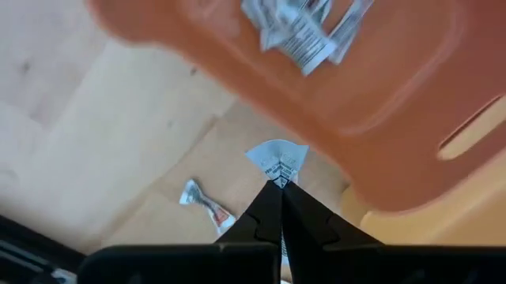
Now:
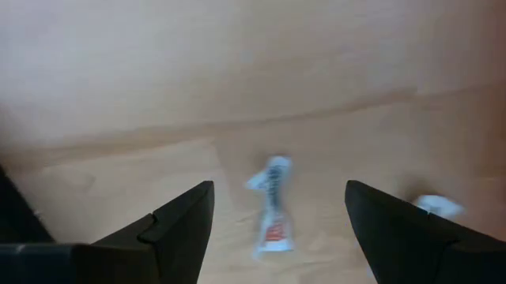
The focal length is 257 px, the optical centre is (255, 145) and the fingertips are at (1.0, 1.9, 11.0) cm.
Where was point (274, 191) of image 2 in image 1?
[199, 197]
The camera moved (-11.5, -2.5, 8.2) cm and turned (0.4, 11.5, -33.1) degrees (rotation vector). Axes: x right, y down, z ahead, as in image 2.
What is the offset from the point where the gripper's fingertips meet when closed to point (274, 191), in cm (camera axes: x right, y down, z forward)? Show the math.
Same point in image 1: (199, 197)
Lens distortion: small
Without the rotation = (199, 197) rotated by (-0.4, -11.5, 33.1) degrees = (122, 145)
Disparity in x = 122 − 274 = -152 px
Pixels from centre = 122 − 255 = -133 px
Depth = (focal length × move right − pixels from centre × move ahead) ÷ disparity = (257 × (-11.5) − (-133) × 8.2) ÷ (-152) = (-2955.5 − (-1090.6)) ÷ (-152) = -1864.9 ÷ (-152) = 12.3 cm
Right of the camera = (x − centre x) × depth ÷ focal length = (274 − 255) × 12.3 ÷ 257 = 0.9 cm
Down from the camera = (y − centre y) × depth ÷ focal length = (191 − 145) × 12.3 ÷ 257 = 2.2 cm
From the fingertips = (right, down, depth) − fingertips = (0.9, 2.2, 12.3) − (1.0, 1.9, 11.0) = (-0.1, 0.3, 1.3) cm
If I closed now, would that point be between the fingertips? maybe
